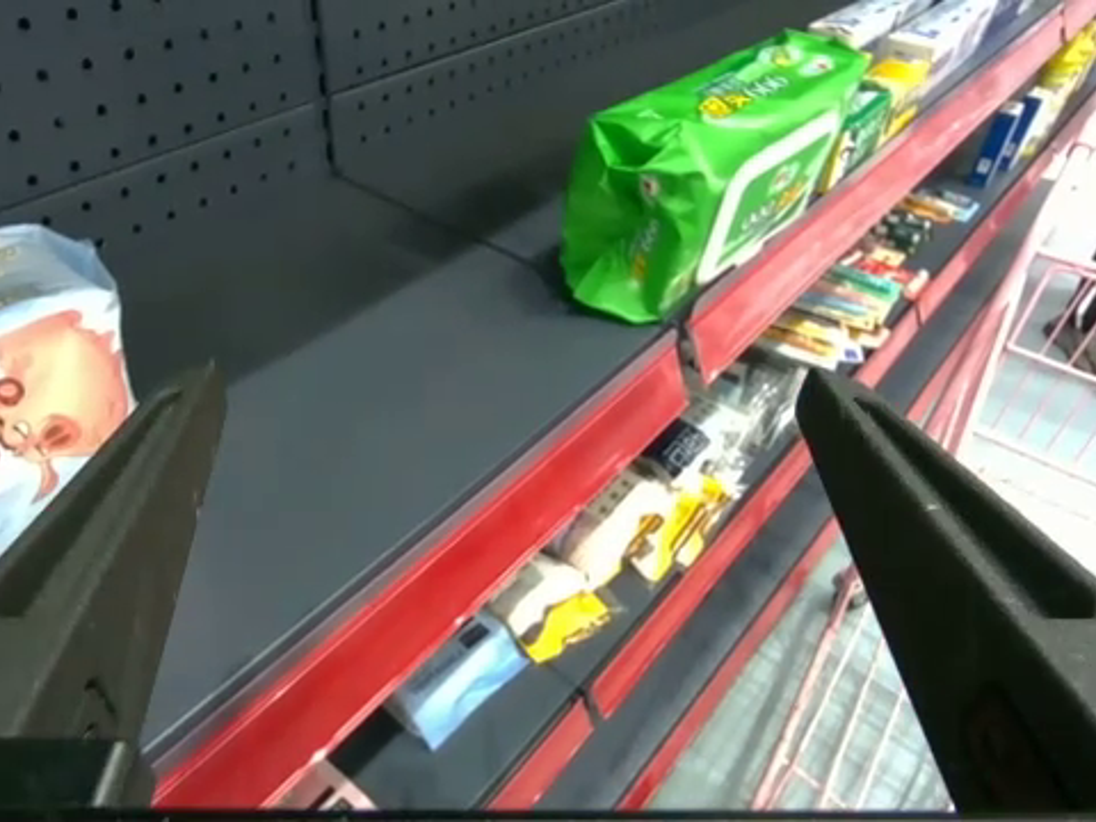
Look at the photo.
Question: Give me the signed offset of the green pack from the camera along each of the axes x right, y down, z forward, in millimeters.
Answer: 117, -126, 355

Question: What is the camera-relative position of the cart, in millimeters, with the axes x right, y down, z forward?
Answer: 1384, 32, 1677

